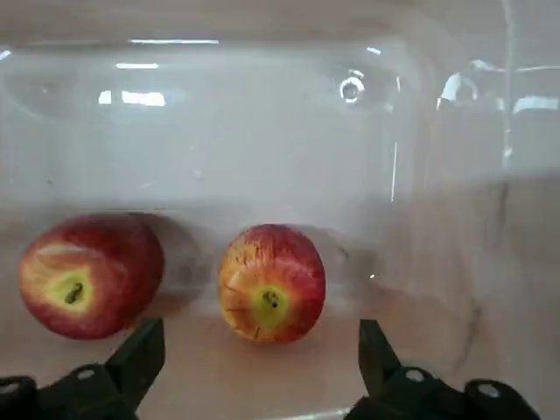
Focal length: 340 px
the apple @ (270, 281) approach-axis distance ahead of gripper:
2.9 cm
